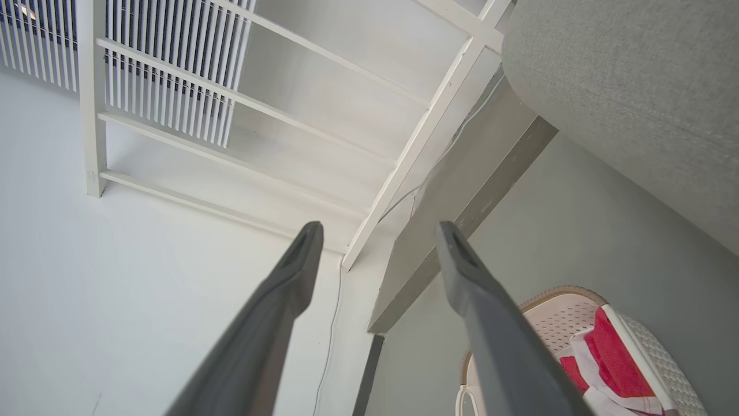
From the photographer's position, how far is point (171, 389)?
2.681 feet

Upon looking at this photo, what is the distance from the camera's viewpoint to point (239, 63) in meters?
0.696

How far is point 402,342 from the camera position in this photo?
3.089 ft

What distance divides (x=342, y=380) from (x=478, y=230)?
2.369 ft

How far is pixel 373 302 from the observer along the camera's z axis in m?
1.079

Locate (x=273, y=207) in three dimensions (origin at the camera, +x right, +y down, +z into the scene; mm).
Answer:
(-338, 5, 993)

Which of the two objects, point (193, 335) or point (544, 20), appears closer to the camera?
point (544, 20)

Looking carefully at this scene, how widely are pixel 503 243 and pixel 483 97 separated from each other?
464 millimetres

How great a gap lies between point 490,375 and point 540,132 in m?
0.705

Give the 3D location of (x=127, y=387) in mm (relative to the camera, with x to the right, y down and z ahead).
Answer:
(-705, 528, 784)

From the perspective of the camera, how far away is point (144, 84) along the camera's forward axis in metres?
0.735

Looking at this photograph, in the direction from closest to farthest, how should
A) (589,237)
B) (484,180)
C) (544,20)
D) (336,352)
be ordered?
(544,20) → (589,237) → (484,180) → (336,352)

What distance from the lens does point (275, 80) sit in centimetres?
91.0

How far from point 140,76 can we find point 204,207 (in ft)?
1.294

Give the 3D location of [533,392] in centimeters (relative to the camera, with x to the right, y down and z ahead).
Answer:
(3.2, 3.6, 5.4)

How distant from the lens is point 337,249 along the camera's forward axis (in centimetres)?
101.8

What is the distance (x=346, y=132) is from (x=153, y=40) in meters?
0.581

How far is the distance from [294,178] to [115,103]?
0.548 meters

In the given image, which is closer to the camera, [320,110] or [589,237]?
[589,237]

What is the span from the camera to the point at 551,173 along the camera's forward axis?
61.3 centimetres

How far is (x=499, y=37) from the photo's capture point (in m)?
0.645

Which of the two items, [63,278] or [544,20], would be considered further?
[63,278]

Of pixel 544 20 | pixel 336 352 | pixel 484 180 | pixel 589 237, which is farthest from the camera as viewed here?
pixel 336 352
